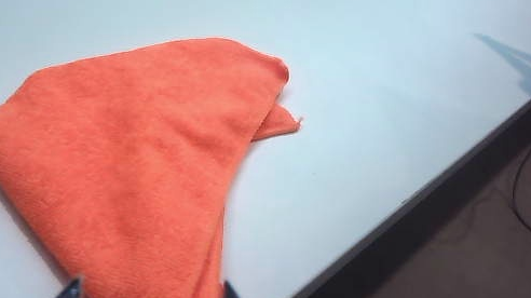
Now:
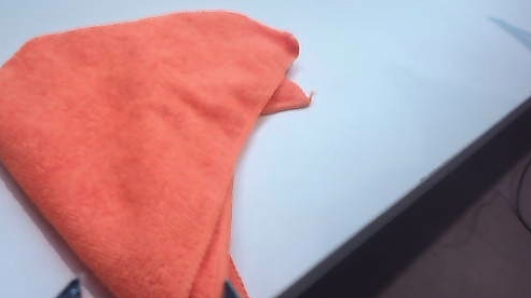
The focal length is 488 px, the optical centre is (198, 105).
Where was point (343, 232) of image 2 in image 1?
[328, 257]
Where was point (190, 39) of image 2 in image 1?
[184, 68]
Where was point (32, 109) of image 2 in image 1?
[36, 145]
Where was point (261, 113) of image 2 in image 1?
[252, 140]
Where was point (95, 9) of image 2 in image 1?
[94, 37]
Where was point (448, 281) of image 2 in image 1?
[446, 279]
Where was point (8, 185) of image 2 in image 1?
[13, 218]
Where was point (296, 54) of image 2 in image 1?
[286, 79]
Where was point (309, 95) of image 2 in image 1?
[298, 120]
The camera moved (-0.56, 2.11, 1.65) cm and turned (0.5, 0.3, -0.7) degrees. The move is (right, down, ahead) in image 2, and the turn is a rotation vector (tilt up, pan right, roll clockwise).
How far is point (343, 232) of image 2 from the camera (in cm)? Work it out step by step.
In image 1: (328, 257)
Lens distortion: small
Without the rotation = (328, 257) rotated by (-0.5, -0.3, 0.7) degrees = (324, 263)
Disparity in y = 263 − 232 = 31 px
Pixels from centre = 263 − 105 = 158 px
Depth = (focal length × move down − pixels from centre × move ahead) / disparity = (488 × 2.11 − 158 × 1.65) / 31 = (1029.68 − 260.7) / 31 = 768.98 / 31 = 24.8 cm
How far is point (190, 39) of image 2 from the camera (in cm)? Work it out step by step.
In image 1: (184, 68)
Lens distortion: small
Without the rotation = (184, 68) rotated by (-0.5, -0.3, 0.7) degrees = (182, 72)
Disparity in y = 72 − 39 = 33 px
Pixels from centre = 72 − 105 = -33 px
Depth = (focal length × move down − pixels from centre × move ahead) / disparity = (488 × 2.11 − (-33) × 1.65) / 33 = (1029.68 − (-54.45)) / 33 = 1084.13 / 33 = 32.9 cm
